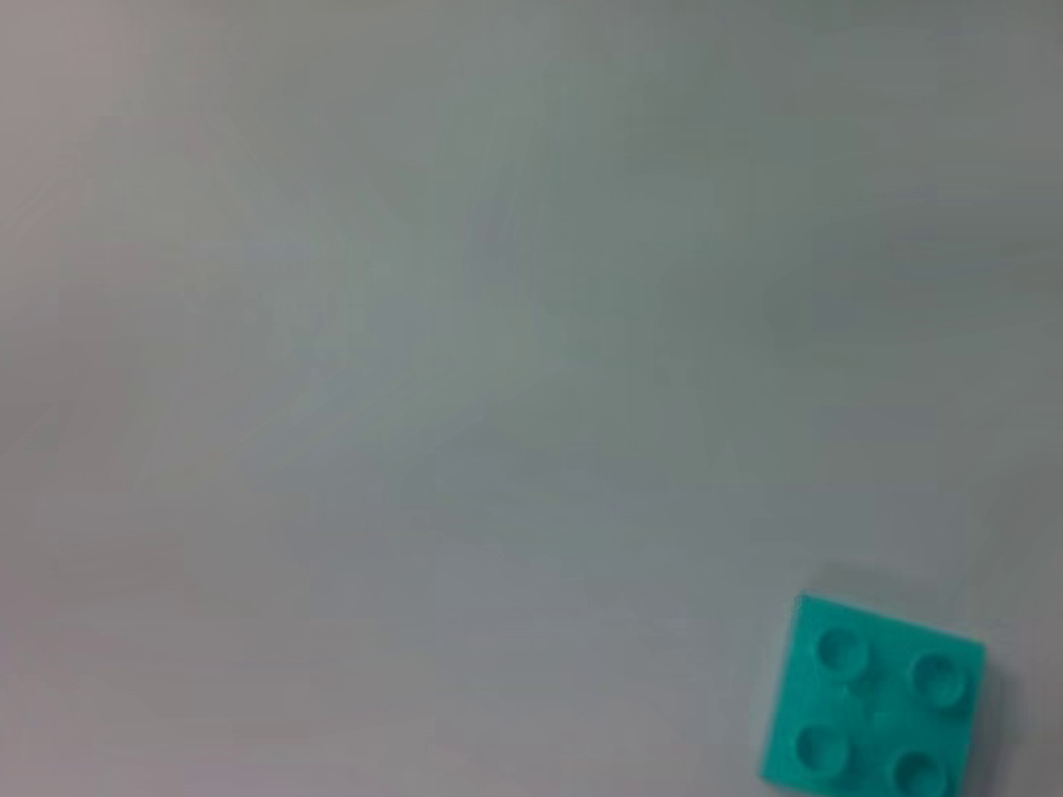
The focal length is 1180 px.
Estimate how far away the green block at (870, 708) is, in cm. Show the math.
Physical size ≈ 3.2 cm
Endpoints: (781, 689), (971, 730)
Size in pixels = √((971 − 781)² + (730 − 689)²) = 194 px
Depth = focal length × physical size / size in pixels = 1180 × 3.2 / 194 = 19.5 cm
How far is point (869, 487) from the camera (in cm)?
21.8
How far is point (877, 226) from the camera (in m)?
0.23
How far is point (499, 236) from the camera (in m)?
0.24
